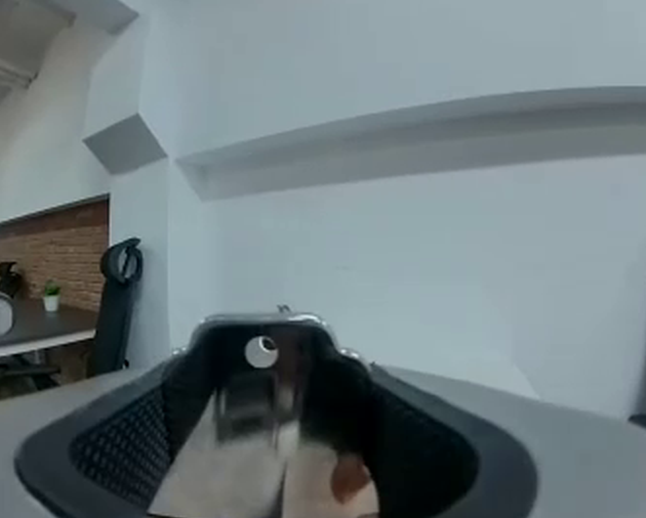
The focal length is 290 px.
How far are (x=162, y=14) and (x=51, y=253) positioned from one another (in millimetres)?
1838

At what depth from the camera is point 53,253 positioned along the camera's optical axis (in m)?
1.60

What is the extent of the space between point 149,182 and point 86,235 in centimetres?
91.1

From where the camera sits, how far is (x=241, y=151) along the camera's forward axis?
3.275 ft

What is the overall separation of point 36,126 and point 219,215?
2.07 metres

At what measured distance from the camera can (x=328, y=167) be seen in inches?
38.86

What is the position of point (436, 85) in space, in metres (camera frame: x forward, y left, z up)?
(0.714, -0.324, 0.458)

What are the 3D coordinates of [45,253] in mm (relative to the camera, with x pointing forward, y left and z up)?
(1639, 2075, -14)

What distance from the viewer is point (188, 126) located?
97.2 cm

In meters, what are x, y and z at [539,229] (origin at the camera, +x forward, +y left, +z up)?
(0.801, -0.643, 0.070)

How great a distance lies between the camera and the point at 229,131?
0.92m

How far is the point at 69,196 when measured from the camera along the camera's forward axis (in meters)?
1.30

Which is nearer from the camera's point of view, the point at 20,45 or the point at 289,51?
the point at 289,51

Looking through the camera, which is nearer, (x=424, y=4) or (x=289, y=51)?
(x=424, y=4)

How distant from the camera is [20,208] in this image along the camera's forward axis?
5.133ft

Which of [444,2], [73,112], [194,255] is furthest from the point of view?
[73,112]

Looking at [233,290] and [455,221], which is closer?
[455,221]

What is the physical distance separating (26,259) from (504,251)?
319.1cm

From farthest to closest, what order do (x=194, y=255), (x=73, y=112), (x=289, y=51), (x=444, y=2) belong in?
(x=73, y=112) → (x=194, y=255) → (x=289, y=51) → (x=444, y=2)

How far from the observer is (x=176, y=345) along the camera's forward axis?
100.4cm

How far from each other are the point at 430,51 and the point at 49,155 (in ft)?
7.52

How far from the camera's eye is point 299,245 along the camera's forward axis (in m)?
1.03

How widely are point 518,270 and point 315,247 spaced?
636 millimetres
